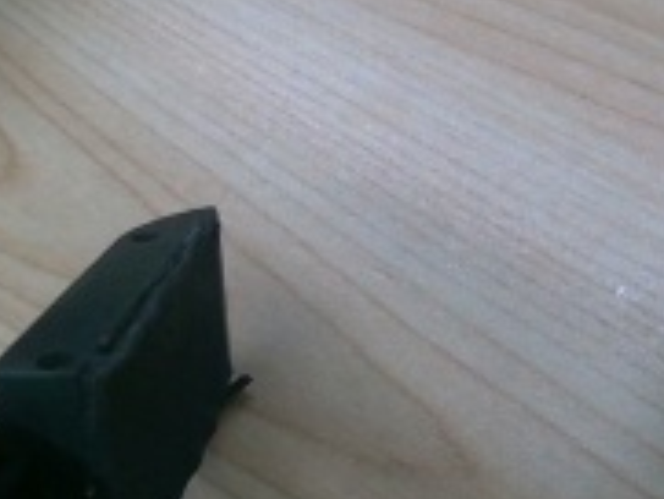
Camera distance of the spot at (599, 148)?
12.7 cm

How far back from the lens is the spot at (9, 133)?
14.7 cm

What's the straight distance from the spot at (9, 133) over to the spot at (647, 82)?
11.2 cm

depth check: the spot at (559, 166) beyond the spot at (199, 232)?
yes

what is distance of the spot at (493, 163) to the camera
12.8 cm

